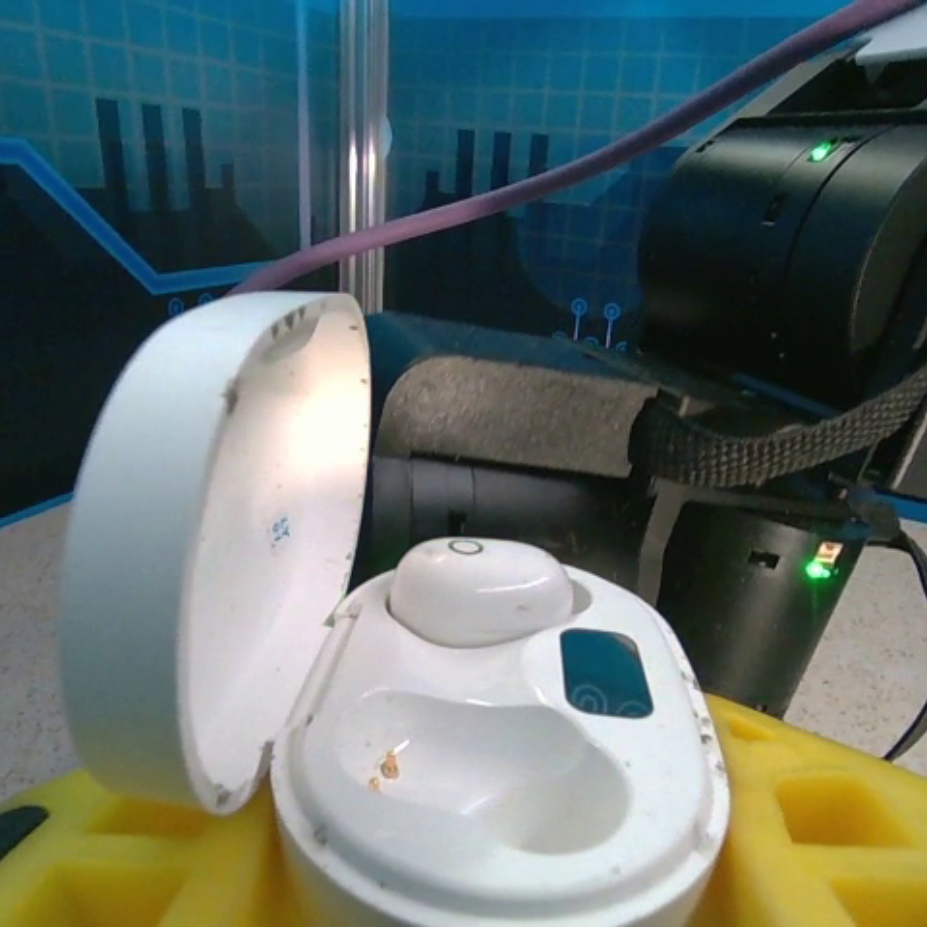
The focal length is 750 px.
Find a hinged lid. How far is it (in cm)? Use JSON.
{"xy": [170, 522], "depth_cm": 5.0}
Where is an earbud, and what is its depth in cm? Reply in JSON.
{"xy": [462, 589], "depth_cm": 8.1}
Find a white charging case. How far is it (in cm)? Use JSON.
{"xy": [466, 781], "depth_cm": 6.3}
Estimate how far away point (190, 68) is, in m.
0.650
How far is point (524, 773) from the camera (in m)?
0.064
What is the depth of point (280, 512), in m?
0.087
